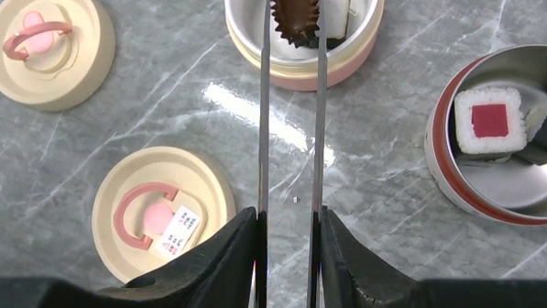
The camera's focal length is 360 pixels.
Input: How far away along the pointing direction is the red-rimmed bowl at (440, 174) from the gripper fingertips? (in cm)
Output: Something like 7.5cm.
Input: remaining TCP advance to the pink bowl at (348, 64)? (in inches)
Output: Approx. 5.6in.
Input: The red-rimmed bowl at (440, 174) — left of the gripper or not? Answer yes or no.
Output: no
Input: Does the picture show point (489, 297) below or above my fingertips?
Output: Point (489, 297) appears below the fingertips in the picture.
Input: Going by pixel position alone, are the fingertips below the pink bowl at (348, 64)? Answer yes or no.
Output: Yes.
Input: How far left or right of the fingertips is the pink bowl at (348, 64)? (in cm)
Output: From here, 3.9cm to the right.
